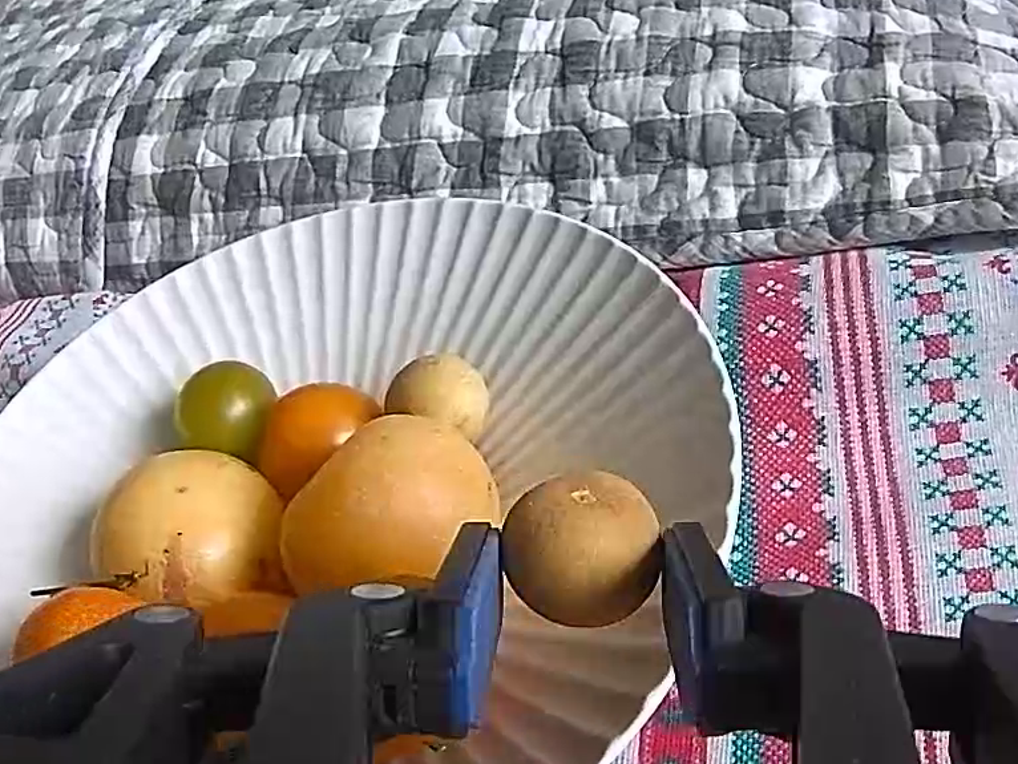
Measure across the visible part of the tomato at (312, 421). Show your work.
True size: about 3.1 cm
Edge pixels: (259, 471), (350, 387)
Apparent size = sqrt((350 - 259)^2 + (471 - 387)^2) = 124 px
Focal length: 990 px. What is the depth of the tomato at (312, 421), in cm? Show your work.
Distance = focal length * true size / apparent size = 990 * 3.1 / 124 = 24.8 cm
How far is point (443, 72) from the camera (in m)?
0.326
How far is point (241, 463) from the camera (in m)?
0.232
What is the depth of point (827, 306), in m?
0.247
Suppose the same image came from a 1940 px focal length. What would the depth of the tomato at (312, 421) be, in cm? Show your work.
Distance = focal length * true size / apparent size = 1940 * 3.1 / 124 = 48.5 cm
